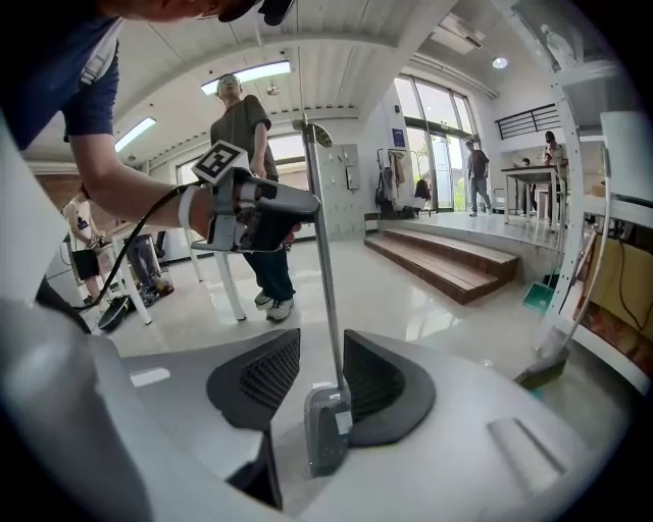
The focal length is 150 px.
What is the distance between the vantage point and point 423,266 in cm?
99.3

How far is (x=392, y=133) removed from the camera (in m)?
2.652

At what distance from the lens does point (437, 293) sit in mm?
815

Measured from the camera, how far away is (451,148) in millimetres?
3074

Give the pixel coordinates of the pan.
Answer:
(327, 428)

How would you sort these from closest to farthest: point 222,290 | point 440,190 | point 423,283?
point 423,283 < point 222,290 < point 440,190

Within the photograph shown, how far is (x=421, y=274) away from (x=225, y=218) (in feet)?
3.897

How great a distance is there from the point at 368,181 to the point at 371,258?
2.047m

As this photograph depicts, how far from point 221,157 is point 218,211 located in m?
0.083

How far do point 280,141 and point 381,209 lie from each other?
2.667m

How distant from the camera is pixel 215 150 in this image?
0.576 ft

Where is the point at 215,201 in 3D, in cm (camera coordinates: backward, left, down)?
(-16.8, 13.9, -7.2)

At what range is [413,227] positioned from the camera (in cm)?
191.7

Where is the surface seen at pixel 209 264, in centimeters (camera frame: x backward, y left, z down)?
(-230.2, 197.5, 12.5)

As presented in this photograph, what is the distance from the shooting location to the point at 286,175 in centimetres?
305.5

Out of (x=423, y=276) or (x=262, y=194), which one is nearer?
(x=262, y=194)

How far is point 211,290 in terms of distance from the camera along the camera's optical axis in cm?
125.5

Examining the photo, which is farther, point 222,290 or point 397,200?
point 397,200
